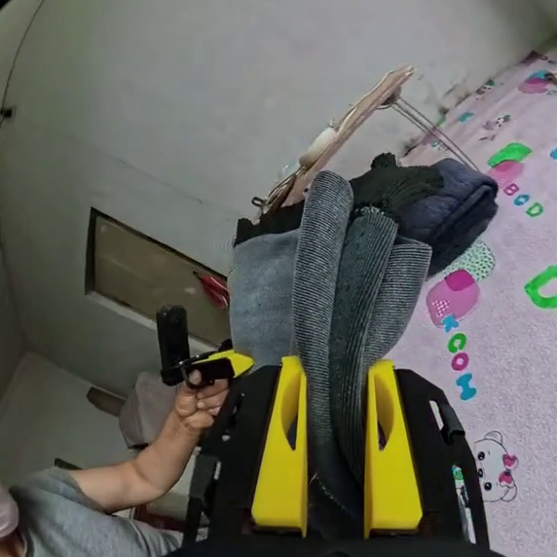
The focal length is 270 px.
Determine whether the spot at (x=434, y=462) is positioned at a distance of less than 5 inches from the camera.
yep
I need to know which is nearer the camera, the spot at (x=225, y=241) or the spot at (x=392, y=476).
the spot at (x=392, y=476)
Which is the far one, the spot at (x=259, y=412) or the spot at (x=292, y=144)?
the spot at (x=292, y=144)
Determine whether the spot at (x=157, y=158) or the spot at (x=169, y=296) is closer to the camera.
the spot at (x=157, y=158)
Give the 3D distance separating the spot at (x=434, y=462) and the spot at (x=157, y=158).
about 59 inches
